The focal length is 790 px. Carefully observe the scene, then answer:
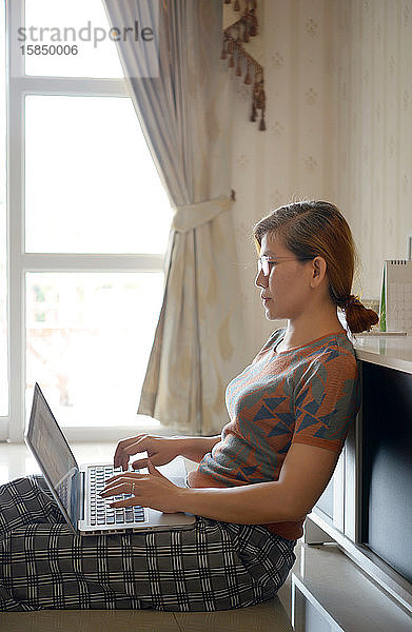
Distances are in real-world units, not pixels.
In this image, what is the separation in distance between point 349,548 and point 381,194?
205cm

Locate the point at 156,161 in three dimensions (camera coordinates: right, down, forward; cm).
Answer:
(-26, -81, 413)

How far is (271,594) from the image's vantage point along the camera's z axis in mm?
1616

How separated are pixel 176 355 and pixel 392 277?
2025 millimetres

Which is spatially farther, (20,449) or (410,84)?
(20,449)

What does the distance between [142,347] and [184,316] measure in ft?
1.17

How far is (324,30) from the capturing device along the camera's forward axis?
4.21 metres

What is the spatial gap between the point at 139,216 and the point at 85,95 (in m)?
0.69

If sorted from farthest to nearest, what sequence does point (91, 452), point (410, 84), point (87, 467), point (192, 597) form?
point (91, 452), point (410, 84), point (87, 467), point (192, 597)

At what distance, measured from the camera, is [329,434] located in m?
1.50

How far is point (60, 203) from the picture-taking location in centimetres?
423

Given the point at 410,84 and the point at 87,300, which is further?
the point at 87,300

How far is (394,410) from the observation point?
5.47 ft

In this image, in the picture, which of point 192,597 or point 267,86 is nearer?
point 192,597

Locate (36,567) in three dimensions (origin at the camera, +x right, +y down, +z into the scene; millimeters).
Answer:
(-326, 483, 1523)

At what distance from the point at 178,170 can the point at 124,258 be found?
21.8 inches

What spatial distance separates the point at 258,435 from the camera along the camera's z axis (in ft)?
5.29

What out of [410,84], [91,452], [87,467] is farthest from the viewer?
[91,452]

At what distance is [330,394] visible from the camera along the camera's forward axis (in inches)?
60.1

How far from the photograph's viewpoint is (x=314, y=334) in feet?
5.47

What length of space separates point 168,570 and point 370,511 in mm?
566

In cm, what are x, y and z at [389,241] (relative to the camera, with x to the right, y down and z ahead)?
(80, -33, 347)

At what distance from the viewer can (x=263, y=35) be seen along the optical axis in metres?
4.16
